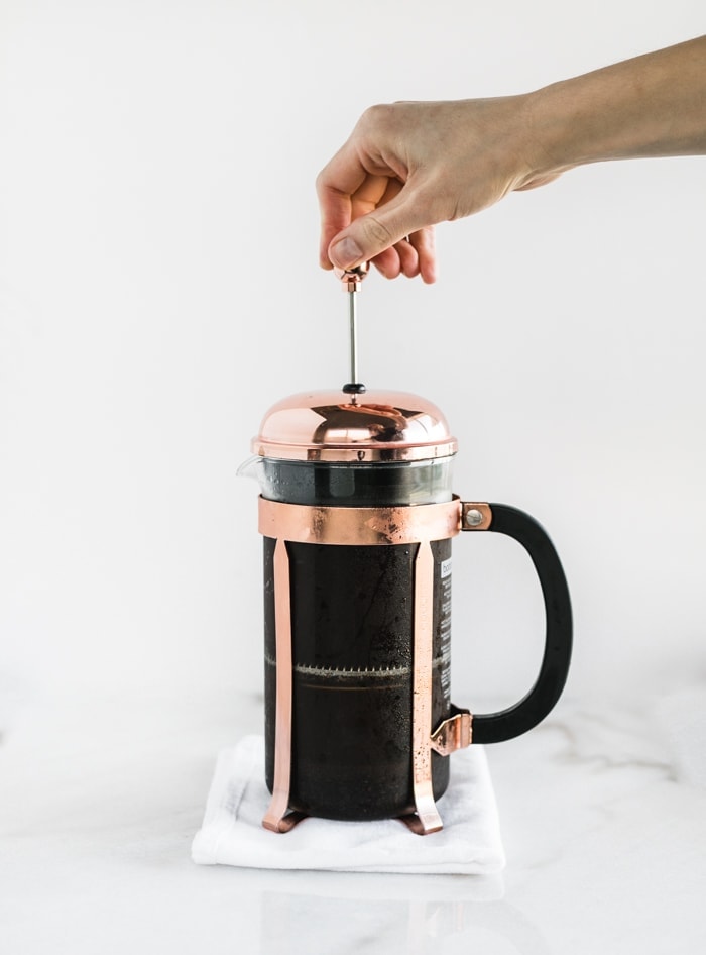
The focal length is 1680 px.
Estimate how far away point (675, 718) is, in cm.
108.2
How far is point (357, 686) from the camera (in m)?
0.885
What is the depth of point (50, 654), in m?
1.161
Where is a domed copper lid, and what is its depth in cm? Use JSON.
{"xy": [353, 427], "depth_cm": 86.3}
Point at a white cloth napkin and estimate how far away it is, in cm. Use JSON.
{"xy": [349, 839], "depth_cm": 88.0}
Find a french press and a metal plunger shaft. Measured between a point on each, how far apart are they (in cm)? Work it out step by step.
French press: at (376, 607), depth ≈ 88.0 cm
Metal plunger shaft: at (352, 291), depth ≈ 92.4 cm
Gap across the image ≈ 17.1 cm
Depth gap = 92.4 - 88.0 = 4.4 cm
Total distance = √(gap across the image² + depth gap²) = √(17.1² + 4.4²) = 17.7 cm
